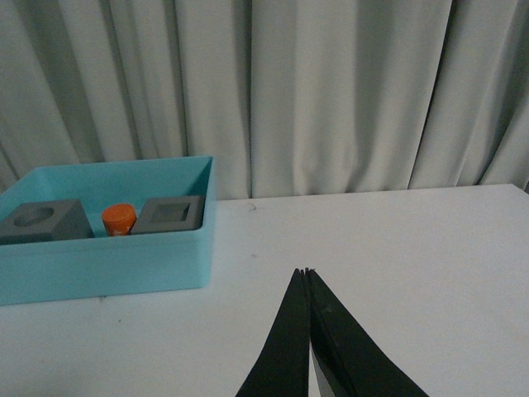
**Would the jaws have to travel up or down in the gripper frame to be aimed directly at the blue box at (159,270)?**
down

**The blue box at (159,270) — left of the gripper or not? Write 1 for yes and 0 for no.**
1

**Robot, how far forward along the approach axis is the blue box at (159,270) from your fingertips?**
25.3 cm

